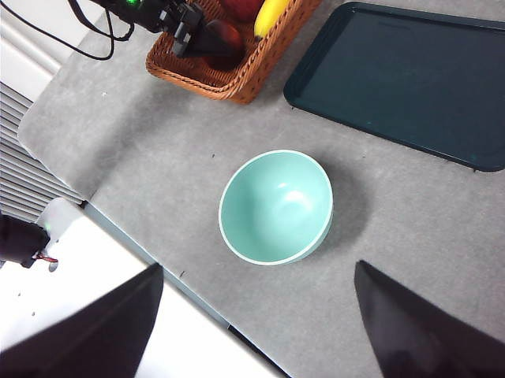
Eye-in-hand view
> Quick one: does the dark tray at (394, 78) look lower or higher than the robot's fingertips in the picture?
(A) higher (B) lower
A
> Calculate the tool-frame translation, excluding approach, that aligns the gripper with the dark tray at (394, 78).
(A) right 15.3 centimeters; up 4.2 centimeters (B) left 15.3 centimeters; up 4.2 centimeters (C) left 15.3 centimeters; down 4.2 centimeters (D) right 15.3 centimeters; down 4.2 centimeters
A
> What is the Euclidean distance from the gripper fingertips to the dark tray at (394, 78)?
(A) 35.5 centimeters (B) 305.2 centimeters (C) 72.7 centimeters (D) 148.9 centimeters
A
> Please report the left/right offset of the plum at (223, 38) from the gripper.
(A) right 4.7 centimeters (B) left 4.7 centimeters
B
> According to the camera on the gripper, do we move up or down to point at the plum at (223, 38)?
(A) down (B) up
B
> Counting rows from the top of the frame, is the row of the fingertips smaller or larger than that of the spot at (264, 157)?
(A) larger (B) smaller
A
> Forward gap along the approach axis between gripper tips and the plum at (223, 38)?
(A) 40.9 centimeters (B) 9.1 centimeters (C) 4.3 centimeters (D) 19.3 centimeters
A
